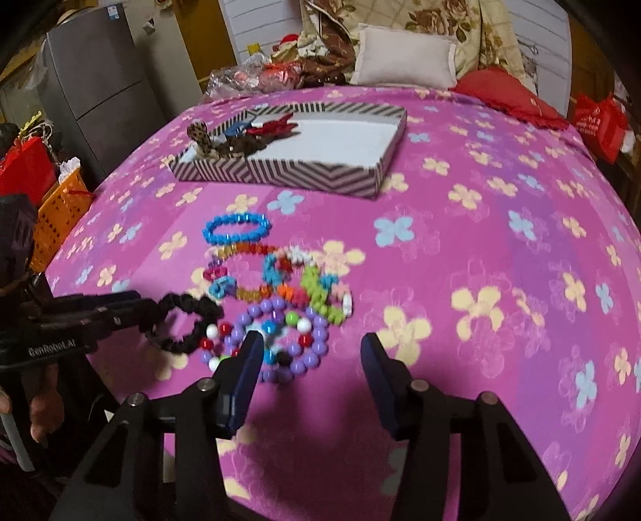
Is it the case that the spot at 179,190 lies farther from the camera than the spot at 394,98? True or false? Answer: False
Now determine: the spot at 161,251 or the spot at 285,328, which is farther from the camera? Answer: the spot at 161,251
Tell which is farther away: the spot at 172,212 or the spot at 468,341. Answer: I think the spot at 172,212.
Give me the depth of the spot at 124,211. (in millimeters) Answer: I'd estimate 344 millimetres.
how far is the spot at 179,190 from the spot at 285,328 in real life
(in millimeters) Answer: 300 millimetres
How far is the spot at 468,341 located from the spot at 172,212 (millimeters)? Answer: Somewhere around 352 millimetres.
